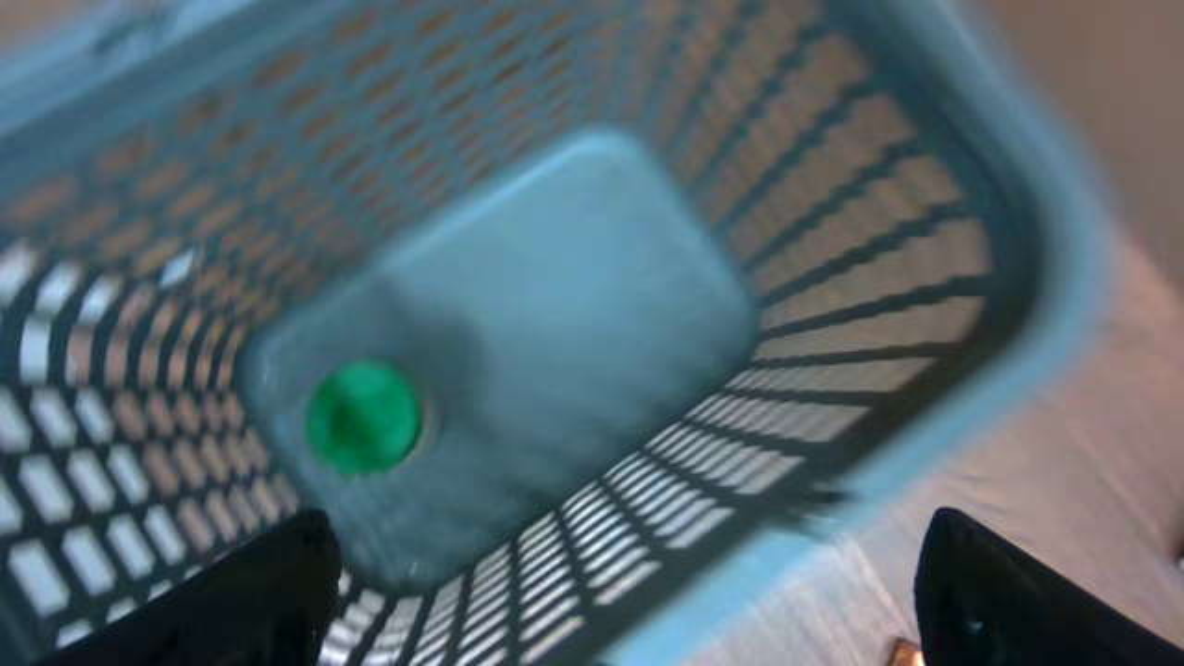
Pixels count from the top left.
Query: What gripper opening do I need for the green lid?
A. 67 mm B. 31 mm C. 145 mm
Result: A
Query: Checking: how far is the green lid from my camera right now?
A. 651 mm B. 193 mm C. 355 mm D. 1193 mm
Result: C
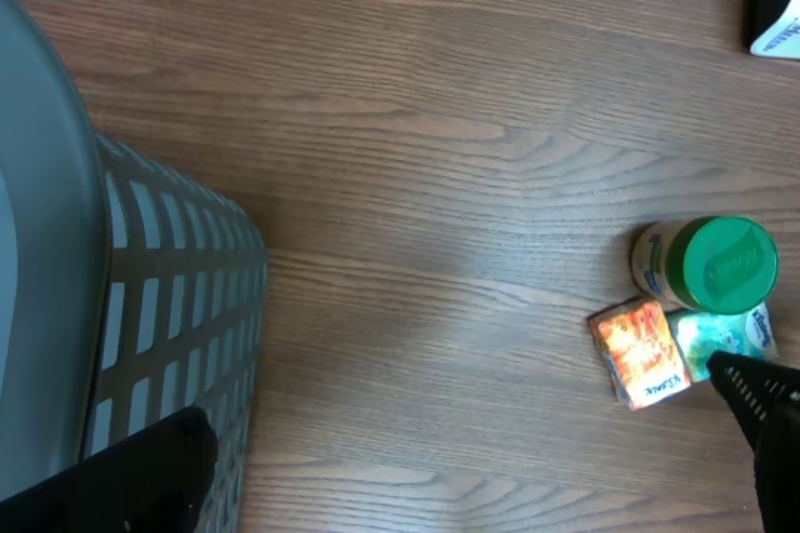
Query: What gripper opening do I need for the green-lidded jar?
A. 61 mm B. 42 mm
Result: A
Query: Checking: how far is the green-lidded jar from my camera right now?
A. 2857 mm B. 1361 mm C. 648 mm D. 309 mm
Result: D
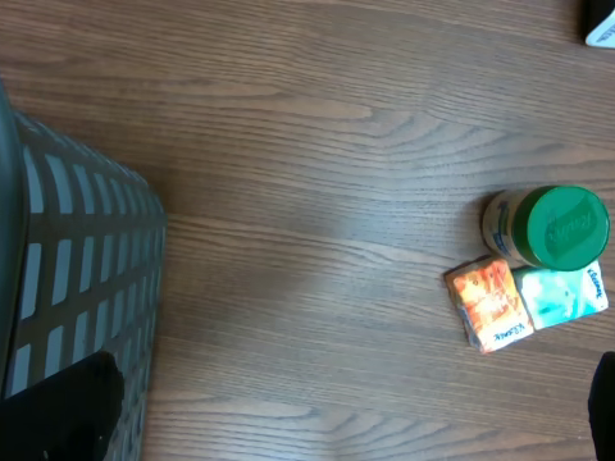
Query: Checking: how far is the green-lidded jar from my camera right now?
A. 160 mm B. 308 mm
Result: B
